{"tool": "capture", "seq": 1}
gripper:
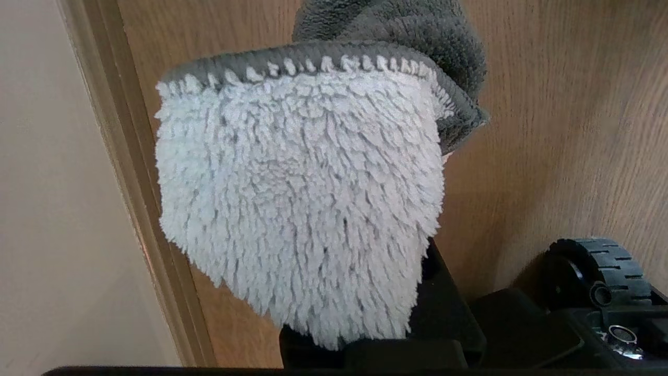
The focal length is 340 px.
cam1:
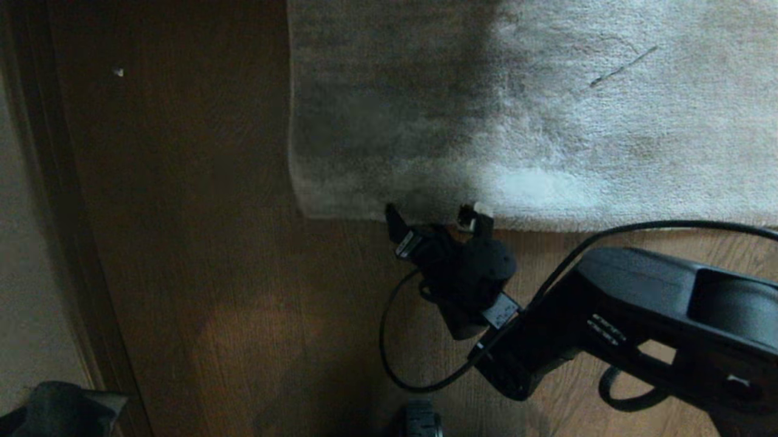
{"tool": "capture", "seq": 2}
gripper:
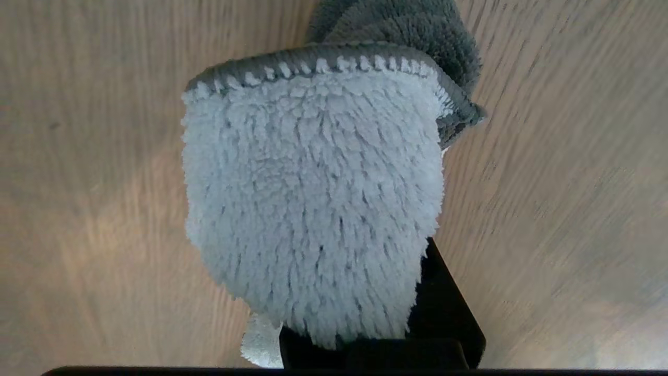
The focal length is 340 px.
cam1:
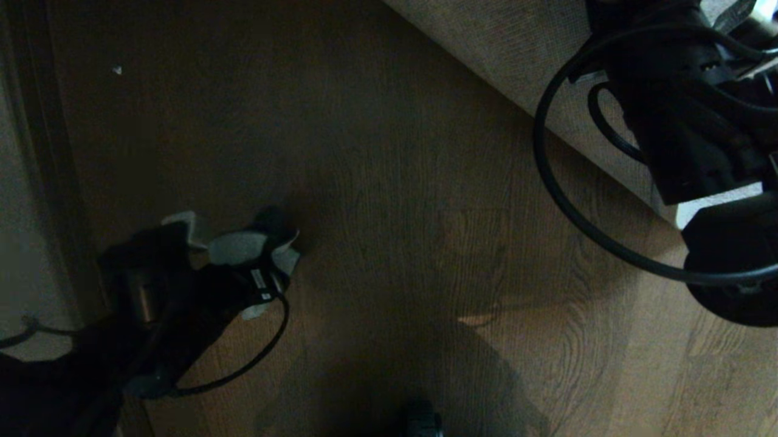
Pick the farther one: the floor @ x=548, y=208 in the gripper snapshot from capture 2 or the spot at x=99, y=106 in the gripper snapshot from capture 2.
floor @ x=548, y=208 in the gripper snapshot from capture 2
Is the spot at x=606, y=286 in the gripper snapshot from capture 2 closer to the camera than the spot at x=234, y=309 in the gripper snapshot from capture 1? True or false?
True.
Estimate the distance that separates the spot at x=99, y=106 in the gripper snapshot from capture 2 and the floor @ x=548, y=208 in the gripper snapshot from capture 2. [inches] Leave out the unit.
12.6
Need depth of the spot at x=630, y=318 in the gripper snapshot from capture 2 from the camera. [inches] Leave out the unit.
14.7
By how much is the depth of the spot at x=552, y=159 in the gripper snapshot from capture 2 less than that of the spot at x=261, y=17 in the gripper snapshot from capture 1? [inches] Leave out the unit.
6.1
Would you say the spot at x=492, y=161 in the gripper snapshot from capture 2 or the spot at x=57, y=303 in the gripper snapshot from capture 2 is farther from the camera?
spot at x=57, y=303 in the gripper snapshot from capture 2
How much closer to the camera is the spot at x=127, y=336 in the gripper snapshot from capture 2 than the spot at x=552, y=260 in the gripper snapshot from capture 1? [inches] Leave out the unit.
5.2
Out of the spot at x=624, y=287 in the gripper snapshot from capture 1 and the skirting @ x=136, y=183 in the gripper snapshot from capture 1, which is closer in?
spot at x=624, y=287 in the gripper snapshot from capture 1
